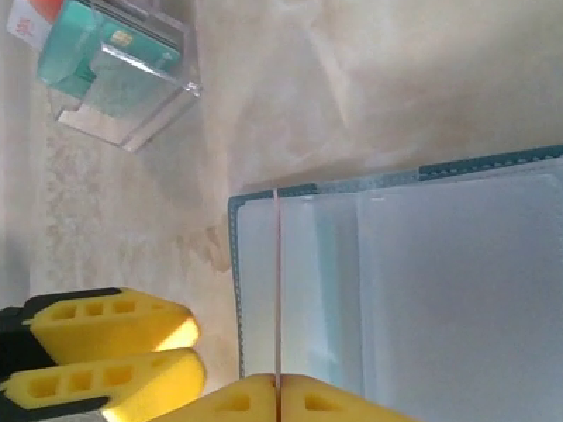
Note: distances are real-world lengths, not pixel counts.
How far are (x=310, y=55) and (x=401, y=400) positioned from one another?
0.371 ft

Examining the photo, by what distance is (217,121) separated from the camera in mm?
246

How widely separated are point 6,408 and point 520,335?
0.15 meters

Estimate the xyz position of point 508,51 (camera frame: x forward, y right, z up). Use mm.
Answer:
(125, 52, 36)

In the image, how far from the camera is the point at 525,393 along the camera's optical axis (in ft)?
0.37

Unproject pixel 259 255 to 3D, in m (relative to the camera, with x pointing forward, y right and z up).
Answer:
(0.198, -0.008, -0.016)

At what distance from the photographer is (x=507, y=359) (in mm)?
117

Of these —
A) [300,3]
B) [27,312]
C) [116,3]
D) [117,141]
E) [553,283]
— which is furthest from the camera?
[117,141]

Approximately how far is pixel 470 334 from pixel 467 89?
0.06m

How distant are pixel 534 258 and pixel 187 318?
14.4 cm

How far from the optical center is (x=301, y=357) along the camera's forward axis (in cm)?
17.8

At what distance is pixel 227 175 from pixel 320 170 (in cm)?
6.5

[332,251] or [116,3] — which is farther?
[116,3]

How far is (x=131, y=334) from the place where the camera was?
21.7cm

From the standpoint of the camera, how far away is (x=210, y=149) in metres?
0.25

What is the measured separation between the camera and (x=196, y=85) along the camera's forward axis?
259mm

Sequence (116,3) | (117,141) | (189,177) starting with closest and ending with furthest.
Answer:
(116,3) < (189,177) < (117,141)

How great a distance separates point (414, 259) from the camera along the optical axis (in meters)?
0.14

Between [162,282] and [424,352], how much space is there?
0.20m

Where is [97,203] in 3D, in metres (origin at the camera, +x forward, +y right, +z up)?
(0.412, -0.138, 0.006)

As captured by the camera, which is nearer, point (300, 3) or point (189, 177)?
point (300, 3)

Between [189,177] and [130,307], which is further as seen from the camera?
[189,177]

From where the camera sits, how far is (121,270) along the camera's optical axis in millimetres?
364
